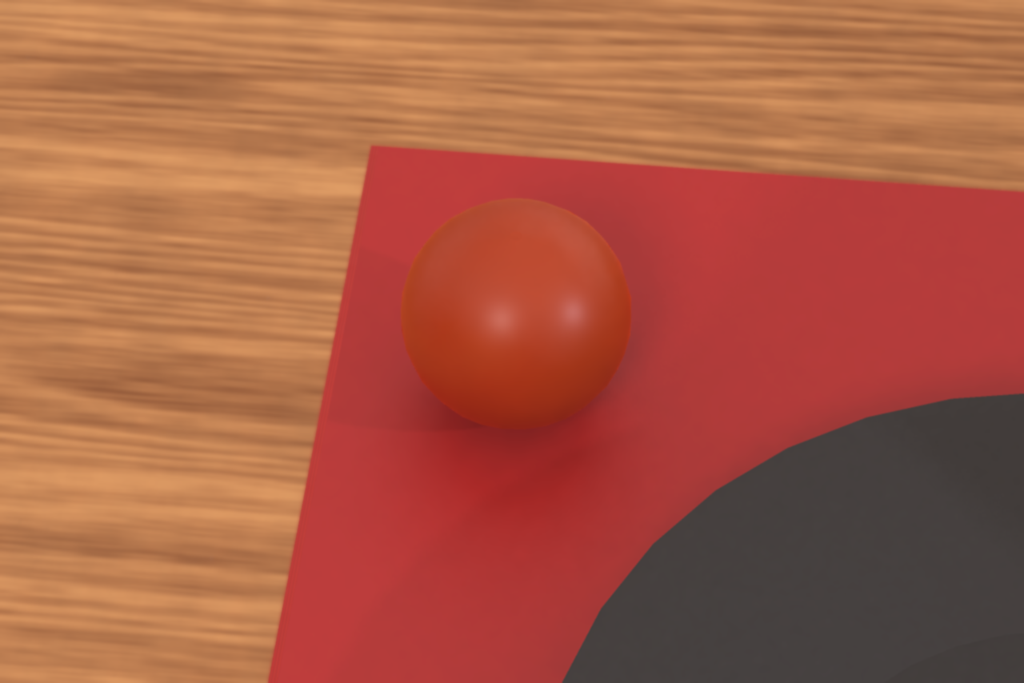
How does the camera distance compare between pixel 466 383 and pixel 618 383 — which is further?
pixel 618 383

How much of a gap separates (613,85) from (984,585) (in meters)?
1.162

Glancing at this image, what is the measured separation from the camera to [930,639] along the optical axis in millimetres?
404

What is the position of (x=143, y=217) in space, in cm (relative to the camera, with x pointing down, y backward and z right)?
(-7.4, -148.1, -21.9)

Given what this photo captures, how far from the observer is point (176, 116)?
60.46 inches

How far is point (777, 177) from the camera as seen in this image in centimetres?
47.7

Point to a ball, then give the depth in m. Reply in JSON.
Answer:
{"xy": [516, 313], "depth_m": 0.409}

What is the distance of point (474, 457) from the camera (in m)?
0.434

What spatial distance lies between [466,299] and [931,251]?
0.102 m

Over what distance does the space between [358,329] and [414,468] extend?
0.034 metres

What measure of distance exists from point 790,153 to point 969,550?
3.673ft

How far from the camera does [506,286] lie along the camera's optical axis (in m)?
0.410

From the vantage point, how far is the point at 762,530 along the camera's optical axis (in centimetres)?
40.3

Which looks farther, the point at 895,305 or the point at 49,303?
the point at 49,303

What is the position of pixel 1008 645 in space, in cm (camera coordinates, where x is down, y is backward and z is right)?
(4.9, -40.4, 8.1)

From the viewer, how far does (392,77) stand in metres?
1.557

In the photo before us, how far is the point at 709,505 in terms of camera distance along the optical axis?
40.3 cm
